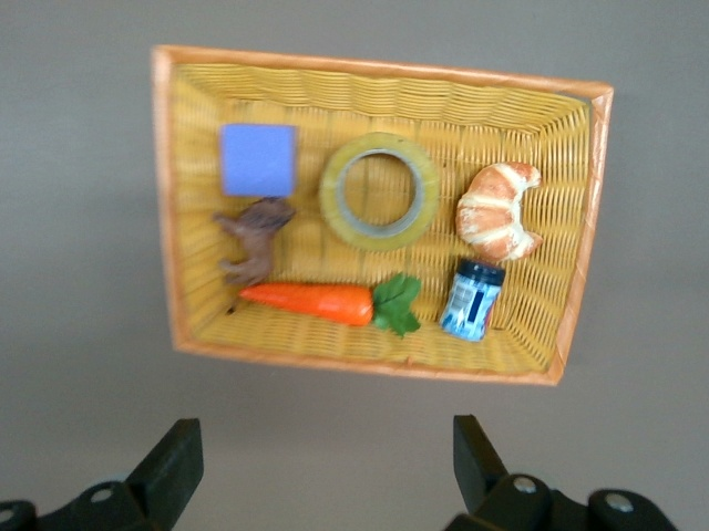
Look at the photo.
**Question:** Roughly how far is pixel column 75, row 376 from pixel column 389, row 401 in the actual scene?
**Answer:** It's about 376 millimetres.

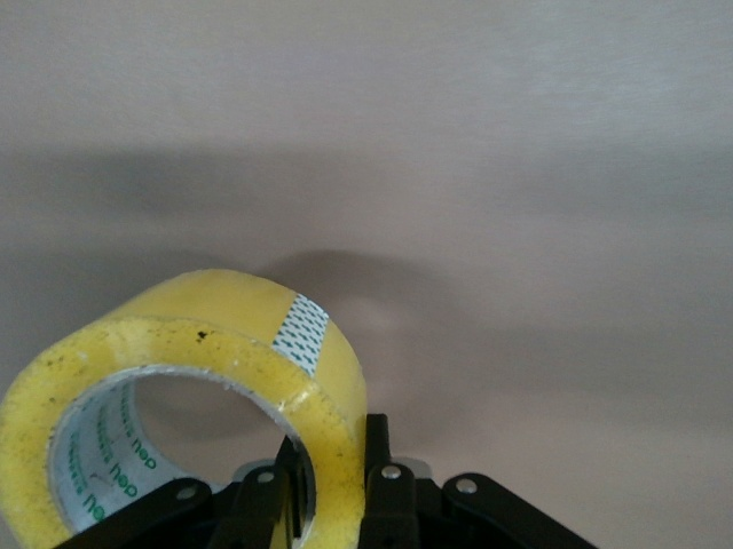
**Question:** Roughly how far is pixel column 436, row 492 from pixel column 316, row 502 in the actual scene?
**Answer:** It's about 36 millimetres.

